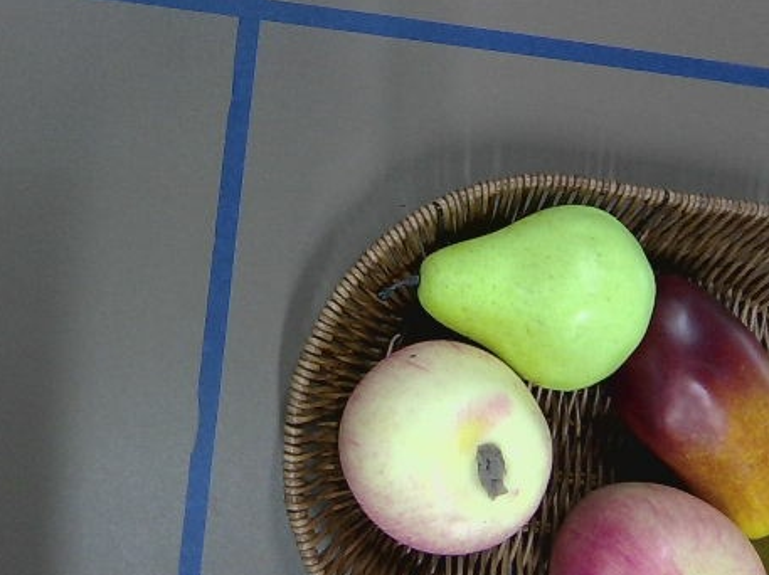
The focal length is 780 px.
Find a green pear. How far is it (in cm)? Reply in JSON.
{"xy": [551, 290], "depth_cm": 30.2}
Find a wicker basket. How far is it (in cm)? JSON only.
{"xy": [753, 253], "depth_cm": 34.7}
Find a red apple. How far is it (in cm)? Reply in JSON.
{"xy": [641, 547], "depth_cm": 29.5}
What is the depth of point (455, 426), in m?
0.292
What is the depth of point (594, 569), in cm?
30.2
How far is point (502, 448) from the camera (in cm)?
29.1
